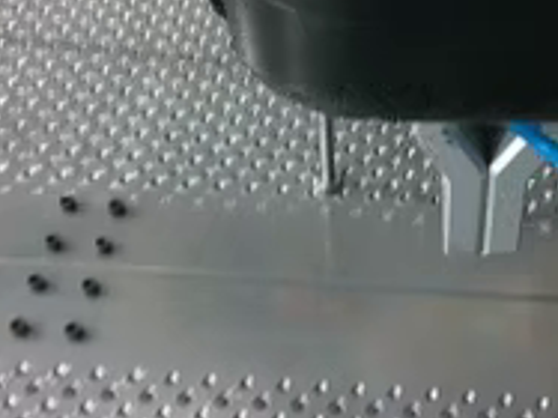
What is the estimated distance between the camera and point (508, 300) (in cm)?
52.0

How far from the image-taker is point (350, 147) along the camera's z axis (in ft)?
1.989

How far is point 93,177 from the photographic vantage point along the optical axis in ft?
1.978

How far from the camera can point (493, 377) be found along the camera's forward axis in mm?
489

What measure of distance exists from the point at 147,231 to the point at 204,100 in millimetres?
117

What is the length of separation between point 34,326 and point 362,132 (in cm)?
23.8

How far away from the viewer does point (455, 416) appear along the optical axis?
47.7 centimetres

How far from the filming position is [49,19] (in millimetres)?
708

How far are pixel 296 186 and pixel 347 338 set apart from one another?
4.66 inches

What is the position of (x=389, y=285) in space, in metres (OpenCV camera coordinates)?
(0.065, 0.045, 0.534)

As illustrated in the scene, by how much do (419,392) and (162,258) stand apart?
17.5cm

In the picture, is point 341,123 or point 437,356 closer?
point 437,356

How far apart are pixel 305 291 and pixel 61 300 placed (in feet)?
0.454

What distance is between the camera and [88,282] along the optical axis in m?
0.547

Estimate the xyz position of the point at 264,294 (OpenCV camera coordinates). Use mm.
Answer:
(-8, 49, 536)

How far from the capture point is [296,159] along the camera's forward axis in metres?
0.602

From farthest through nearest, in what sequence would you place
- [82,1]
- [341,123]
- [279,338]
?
[82,1]
[341,123]
[279,338]

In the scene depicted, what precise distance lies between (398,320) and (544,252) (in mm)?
103

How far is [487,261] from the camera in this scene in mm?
540

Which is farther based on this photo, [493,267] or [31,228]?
[31,228]

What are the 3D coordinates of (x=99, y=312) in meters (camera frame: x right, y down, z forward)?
(-0.100, 0.058, 0.536)

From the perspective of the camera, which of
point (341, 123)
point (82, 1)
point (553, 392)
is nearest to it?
point (553, 392)

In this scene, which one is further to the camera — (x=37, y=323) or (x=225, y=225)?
(x=225, y=225)
